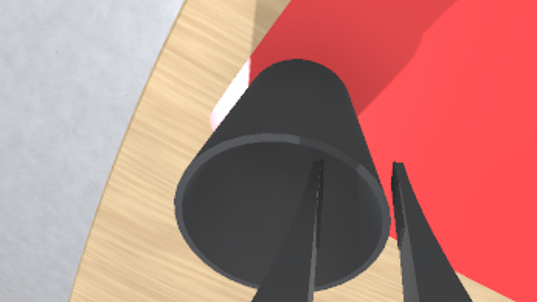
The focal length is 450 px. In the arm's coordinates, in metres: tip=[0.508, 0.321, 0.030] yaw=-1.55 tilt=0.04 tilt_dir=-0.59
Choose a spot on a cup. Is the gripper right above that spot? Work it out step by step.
Cup: at (273, 177)
Where the gripper would land: (355, 133)
Error right in the image ≈ -0.040 m
Error up in the image ≈ -0.035 m
Image right, in the arm's axes = (cos(yaw), sin(yaw)) = (cos(-1.55), sin(-1.55)) = (0.021, -1.000)
Image up, in the arm's axes = (-sin(yaw), cos(yaw)) = (1.000, 0.021)
Move = error right * image right + error up * image up = -0.040 * (0.021, -1.000) + (-0.035) * (1.000, 0.021) = (-0.036, 0.039) m
New position = tip + move = (0.508, 0.321) + (-0.036, 0.039) = (0.472, 0.360) m
Distance to move = sqrt((-0.036)^2 + 0.039^2) = 0.053 m
Lined up (within 0.02 m)? 0.053 >= 0.02, so no
